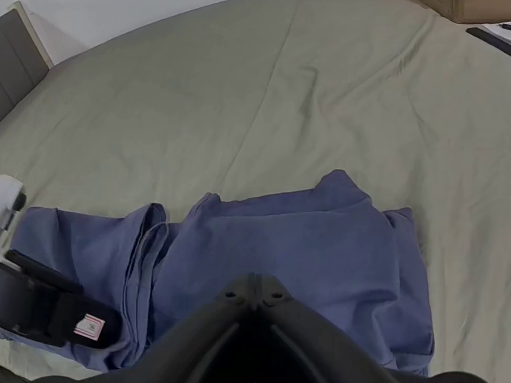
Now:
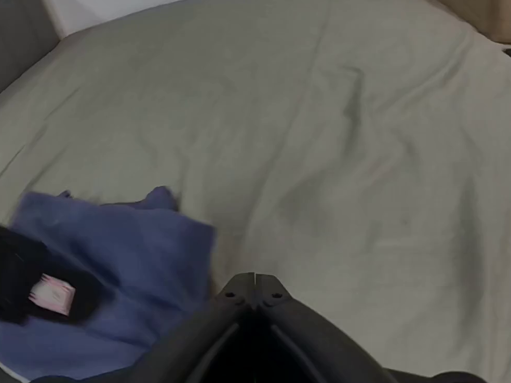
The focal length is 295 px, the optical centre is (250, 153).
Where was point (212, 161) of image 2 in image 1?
[180, 167]
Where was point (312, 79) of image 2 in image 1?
[272, 83]
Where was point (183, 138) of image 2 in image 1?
[156, 150]
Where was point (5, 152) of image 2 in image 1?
hidden
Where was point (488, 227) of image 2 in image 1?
[438, 201]
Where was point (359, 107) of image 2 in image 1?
[313, 104]
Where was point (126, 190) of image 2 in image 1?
[109, 200]
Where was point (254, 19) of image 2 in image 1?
[224, 33]
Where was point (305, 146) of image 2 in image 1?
[261, 145]
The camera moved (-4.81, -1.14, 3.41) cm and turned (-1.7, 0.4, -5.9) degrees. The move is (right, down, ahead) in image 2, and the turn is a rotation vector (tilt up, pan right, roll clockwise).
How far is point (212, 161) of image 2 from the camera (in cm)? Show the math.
In image 1: (180, 167)
Lens distortion: small
Without the rotation = (180, 167) rotated by (1.7, -0.4, 5.9) degrees = (177, 151)
Shift in x = 177 - 212 = -35 px
Pixels from centre = 177 - 250 = -73 px
Depth = (focal length * move right - pixels from centre * move ahead) / shift = (295 * (-4.81) - (-73) * 3.41) / (-35) = (-1418.95 - (-248.93)) / (-35) = -1170.02 / (-35) = 33.4 cm
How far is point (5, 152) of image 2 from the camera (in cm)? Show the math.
In image 1: hidden, so can't triangulate
Estimated depth ~ 44.9 cm
